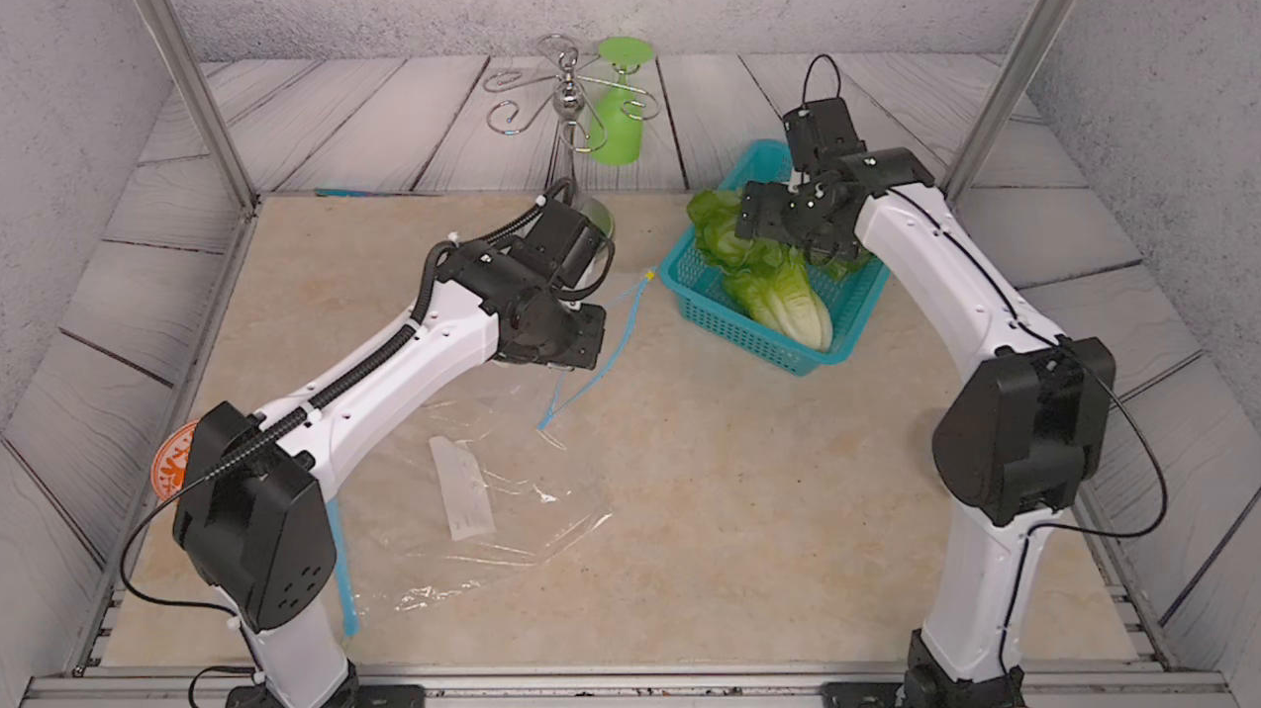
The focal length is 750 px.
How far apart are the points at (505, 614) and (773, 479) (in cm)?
35.8
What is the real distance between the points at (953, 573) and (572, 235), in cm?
41.7
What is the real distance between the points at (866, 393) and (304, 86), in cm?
91.0
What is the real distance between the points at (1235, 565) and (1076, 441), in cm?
45.2
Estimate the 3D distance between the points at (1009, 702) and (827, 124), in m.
0.539
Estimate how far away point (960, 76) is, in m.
1.107
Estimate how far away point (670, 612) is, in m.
0.824
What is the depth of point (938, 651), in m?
0.649
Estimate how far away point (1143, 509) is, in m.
0.881
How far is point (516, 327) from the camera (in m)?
0.598
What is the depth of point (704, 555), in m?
0.863
